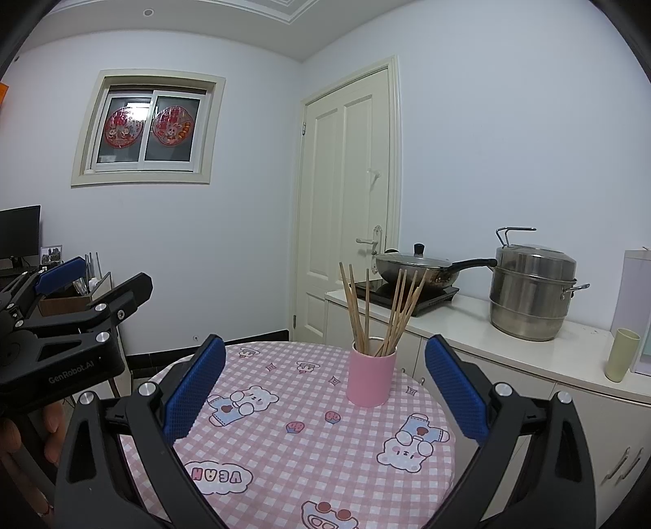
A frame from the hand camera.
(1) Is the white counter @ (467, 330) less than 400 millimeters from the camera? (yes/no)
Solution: No.
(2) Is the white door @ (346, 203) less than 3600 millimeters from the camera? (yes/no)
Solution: Yes.
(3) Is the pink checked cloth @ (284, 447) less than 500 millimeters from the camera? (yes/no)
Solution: Yes.
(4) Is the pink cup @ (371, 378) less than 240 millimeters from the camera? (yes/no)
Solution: No.
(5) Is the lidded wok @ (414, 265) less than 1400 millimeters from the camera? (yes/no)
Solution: Yes.
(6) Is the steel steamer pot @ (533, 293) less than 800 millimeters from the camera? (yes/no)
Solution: Yes.
